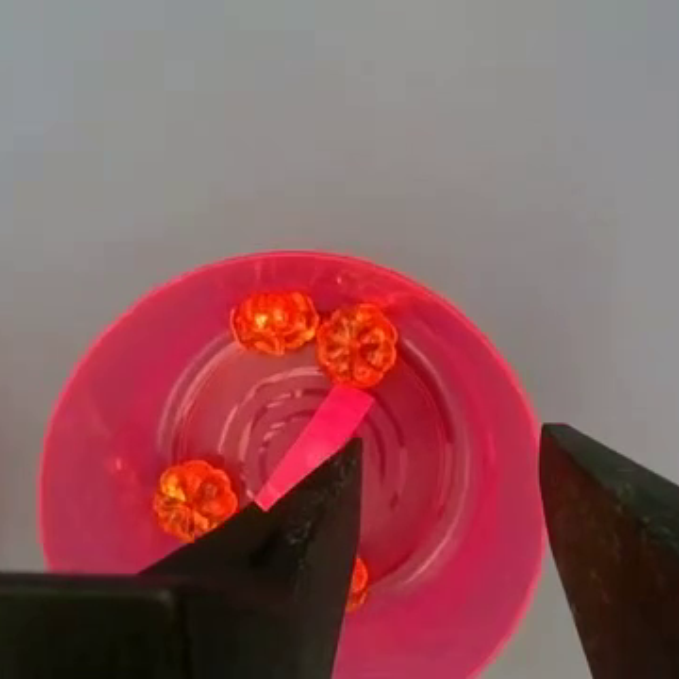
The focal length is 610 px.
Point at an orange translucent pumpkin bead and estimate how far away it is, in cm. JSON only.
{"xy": [197, 502], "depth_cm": 17.5}
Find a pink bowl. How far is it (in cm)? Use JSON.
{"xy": [172, 397], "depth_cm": 17.8}
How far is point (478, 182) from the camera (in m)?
0.183
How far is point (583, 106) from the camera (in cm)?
18.2
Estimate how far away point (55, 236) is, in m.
0.180
